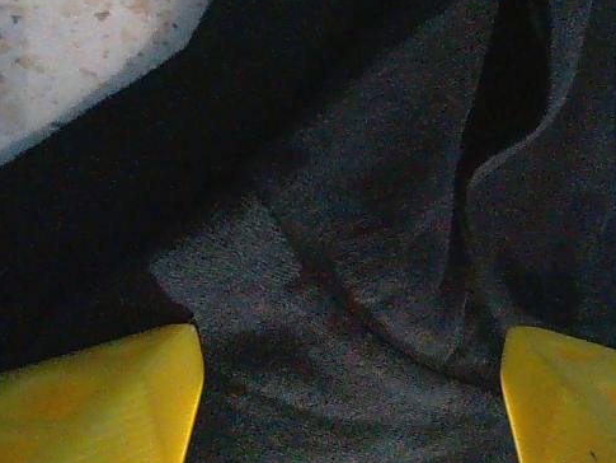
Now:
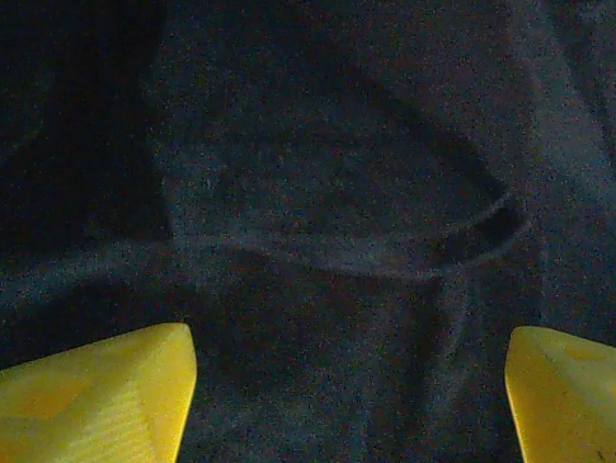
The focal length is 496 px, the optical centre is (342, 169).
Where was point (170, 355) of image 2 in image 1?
on the gripper
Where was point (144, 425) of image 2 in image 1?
on the gripper
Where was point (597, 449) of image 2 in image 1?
on the gripper
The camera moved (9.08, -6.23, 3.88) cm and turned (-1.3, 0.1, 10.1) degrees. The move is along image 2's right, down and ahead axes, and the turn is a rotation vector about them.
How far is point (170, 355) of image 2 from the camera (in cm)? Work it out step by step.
In image 1: it moves with the camera, so can't triangulate
Depth by eye ~ 8.3 cm
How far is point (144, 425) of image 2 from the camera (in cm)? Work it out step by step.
In image 1: it moves with the camera, so can't triangulate
Depth by eye ~ 7.3 cm
